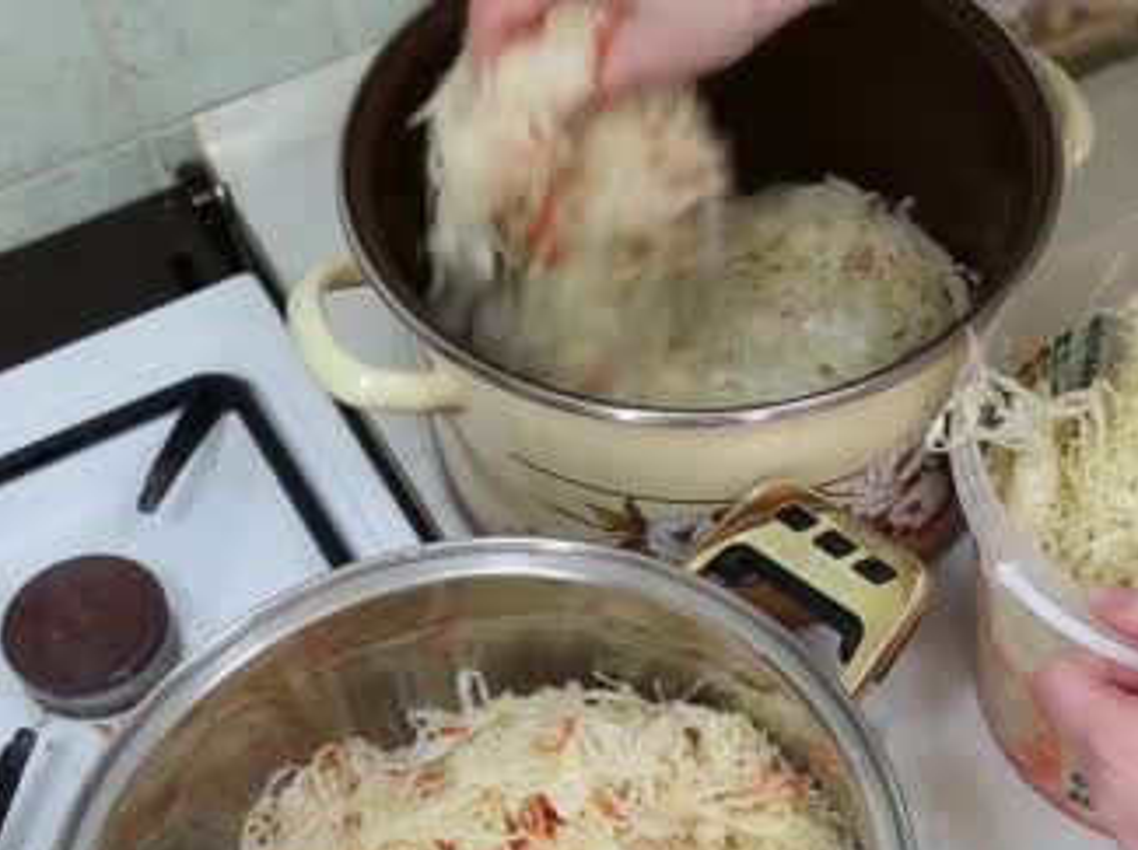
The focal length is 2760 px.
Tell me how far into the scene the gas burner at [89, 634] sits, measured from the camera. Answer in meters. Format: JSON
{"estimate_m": 1.044}
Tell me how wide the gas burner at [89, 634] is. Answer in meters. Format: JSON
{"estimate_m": 0.065}
